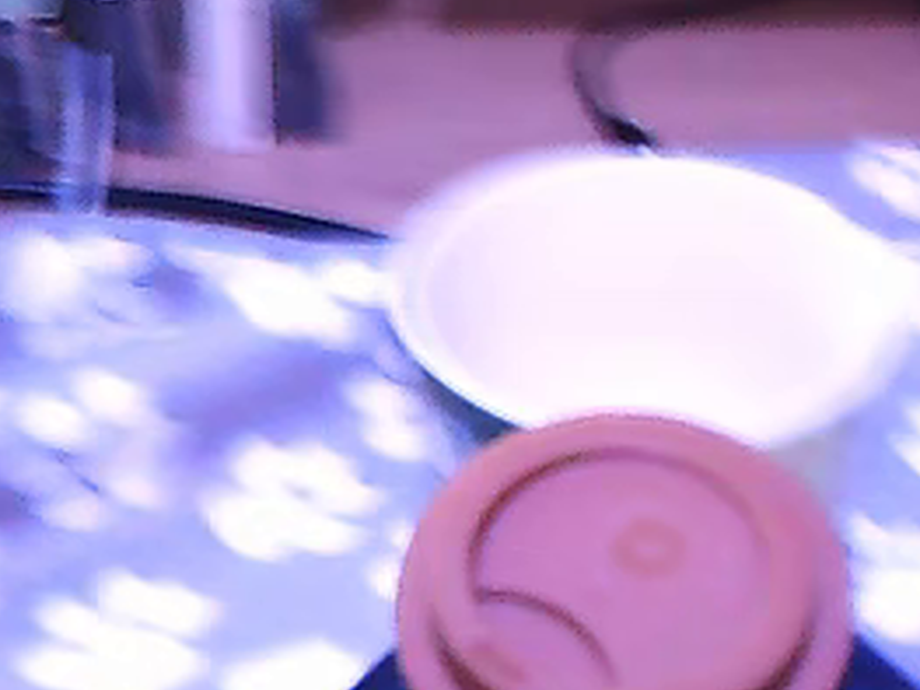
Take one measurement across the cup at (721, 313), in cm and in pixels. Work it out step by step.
True size ≈ 8.7 cm
Endpoints: (393, 245), (903, 351)
Size in pixels = sqrt((903 - 393)^2 + (351 - 245)^2) = 521 px
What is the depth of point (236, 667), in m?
0.29
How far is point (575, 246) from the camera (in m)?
0.30
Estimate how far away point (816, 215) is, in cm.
28.0
